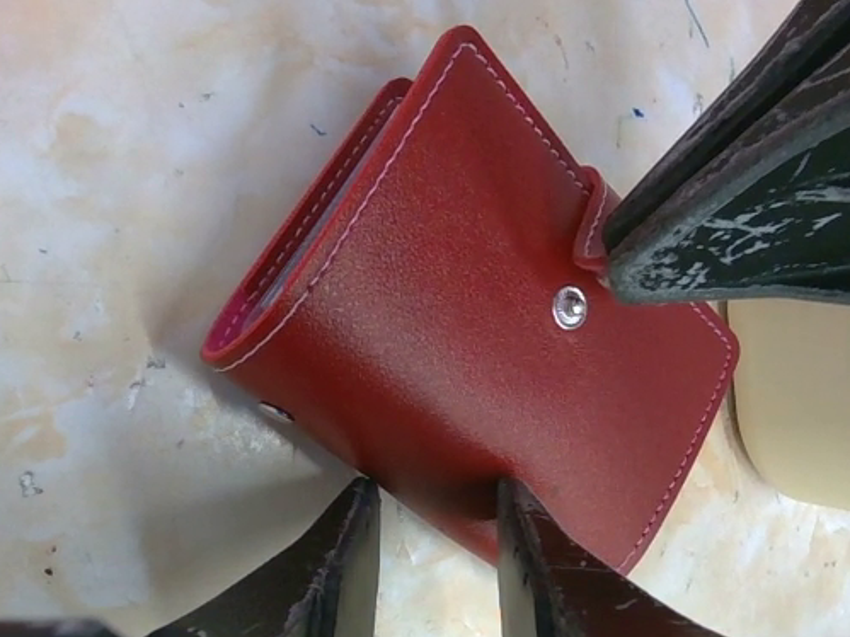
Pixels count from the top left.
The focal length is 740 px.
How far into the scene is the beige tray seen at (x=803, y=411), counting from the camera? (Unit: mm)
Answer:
198
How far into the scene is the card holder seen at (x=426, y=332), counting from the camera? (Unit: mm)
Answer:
130
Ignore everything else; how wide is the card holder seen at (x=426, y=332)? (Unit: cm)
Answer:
7.2
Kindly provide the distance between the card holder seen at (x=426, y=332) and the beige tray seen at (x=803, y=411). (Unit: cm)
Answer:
12.3
